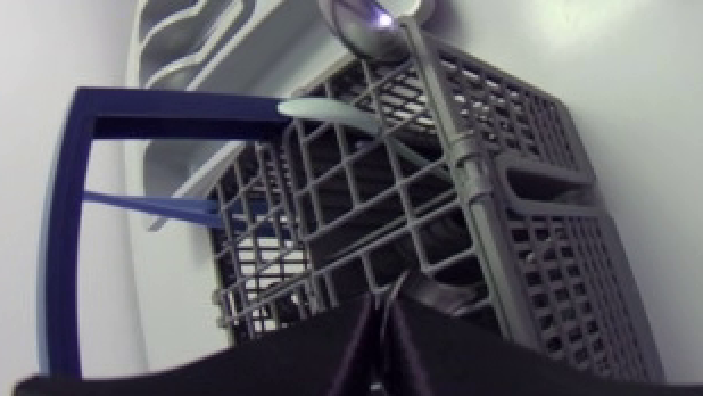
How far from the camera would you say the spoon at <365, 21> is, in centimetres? about 15.2 cm
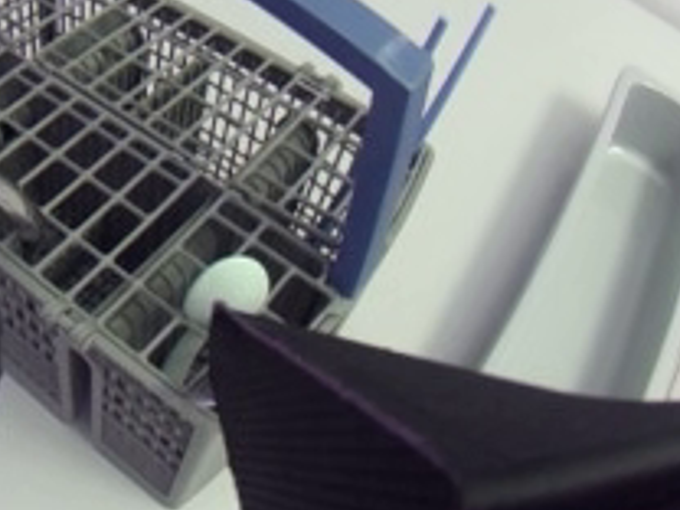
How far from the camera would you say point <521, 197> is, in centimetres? about 46.8 cm
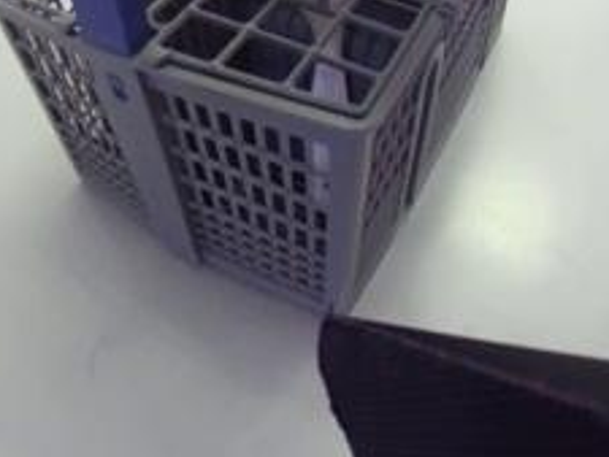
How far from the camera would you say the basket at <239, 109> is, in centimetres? about 15.1 cm
